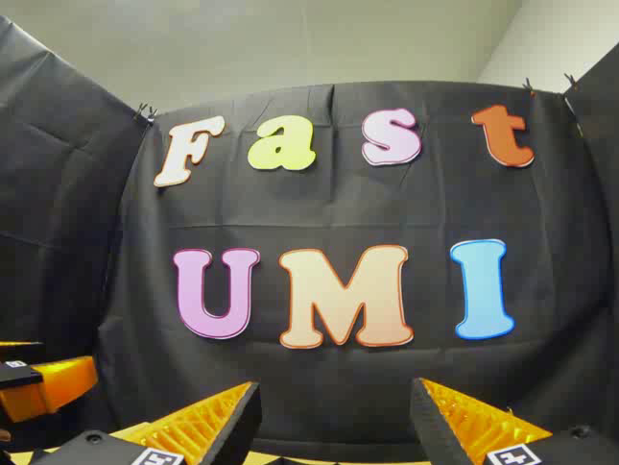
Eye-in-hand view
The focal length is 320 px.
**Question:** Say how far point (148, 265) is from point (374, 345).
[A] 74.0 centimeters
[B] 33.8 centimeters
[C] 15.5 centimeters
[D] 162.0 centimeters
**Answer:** [A] 74.0 centimeters

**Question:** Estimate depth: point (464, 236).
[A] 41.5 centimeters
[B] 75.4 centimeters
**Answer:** [B] 75.4 centimeters

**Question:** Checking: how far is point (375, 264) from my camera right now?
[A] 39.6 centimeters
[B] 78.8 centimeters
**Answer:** [B] 78.8 centimeters

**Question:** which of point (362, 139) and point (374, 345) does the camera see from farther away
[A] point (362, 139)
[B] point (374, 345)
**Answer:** [A] point (362, 139)

